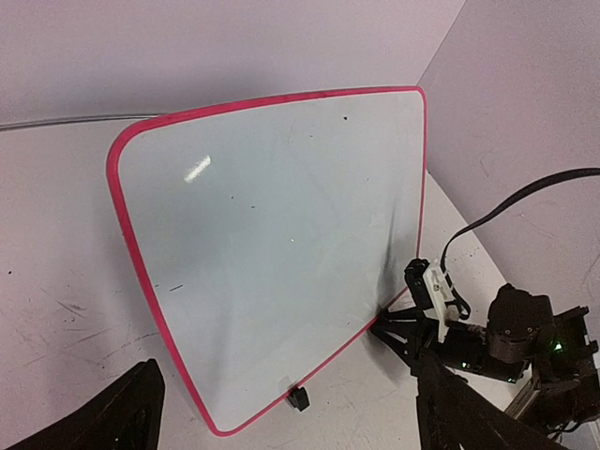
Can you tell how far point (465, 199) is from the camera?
69.8 cm

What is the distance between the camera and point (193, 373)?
20.5 cm

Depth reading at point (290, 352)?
28.0 cm

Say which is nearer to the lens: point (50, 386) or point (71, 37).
Point (50, 386)

